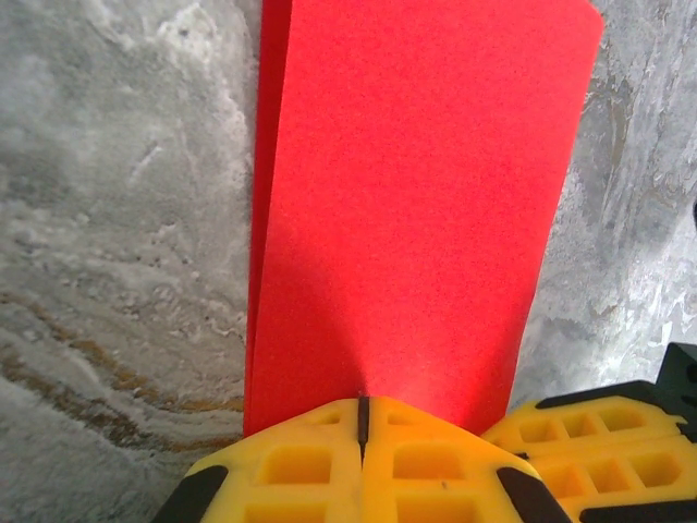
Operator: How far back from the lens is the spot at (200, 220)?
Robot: Somewhere near 6.0 cm.
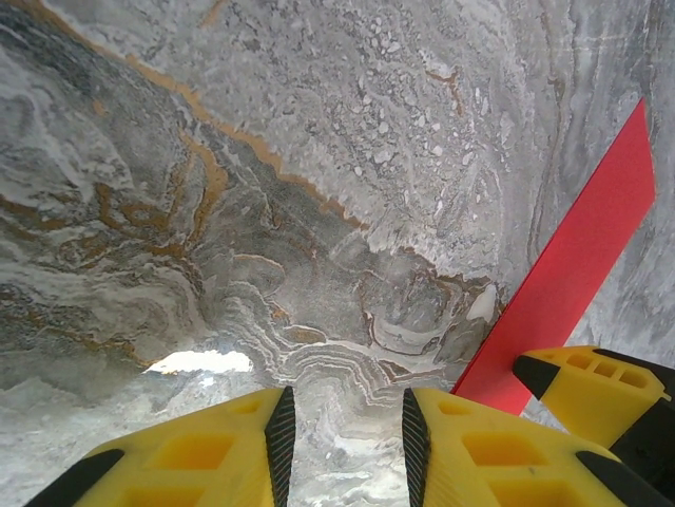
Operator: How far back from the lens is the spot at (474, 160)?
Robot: Somewhere near 14.0 cm.
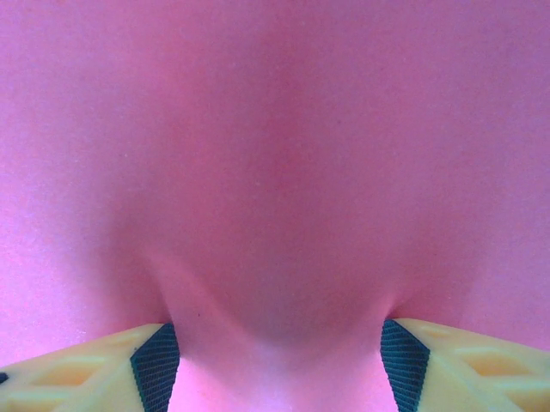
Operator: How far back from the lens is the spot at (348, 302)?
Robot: Somewhere near 8.7 cm.
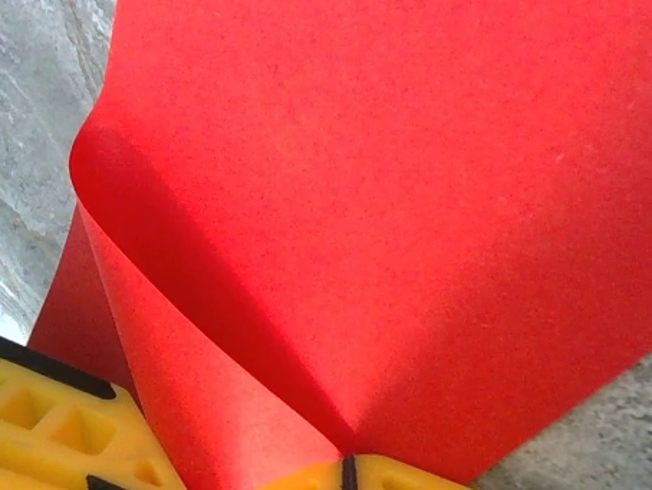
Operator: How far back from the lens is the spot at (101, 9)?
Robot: Somewhere near 10.3 cm.
